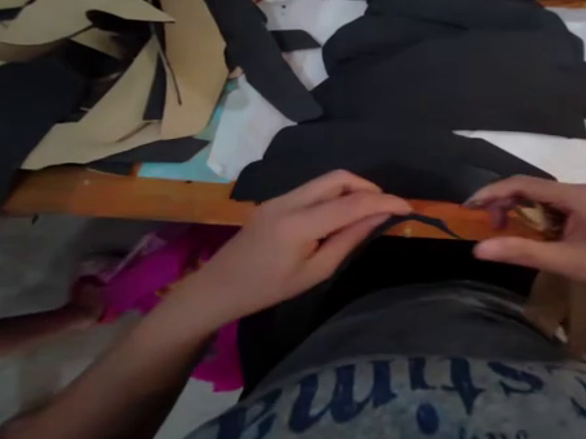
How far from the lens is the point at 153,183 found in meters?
0.426

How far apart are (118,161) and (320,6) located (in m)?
0.276

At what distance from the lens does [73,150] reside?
42.8 cm

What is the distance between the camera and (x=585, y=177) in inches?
12.41

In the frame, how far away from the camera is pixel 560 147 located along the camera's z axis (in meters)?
0.323

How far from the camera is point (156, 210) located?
431 mm

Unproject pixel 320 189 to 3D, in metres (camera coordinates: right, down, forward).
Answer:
(0.016, -0.023, 0.252)

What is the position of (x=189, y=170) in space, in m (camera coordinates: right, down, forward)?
(-0.087, -0.061, 0.414)

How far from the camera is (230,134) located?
407 mm

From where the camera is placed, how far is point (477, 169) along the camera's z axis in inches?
13.30

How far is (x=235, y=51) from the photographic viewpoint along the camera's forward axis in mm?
405

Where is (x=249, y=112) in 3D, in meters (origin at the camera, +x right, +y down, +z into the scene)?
(-0.042, -0.133, 0.405)

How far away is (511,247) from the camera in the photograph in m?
0.208
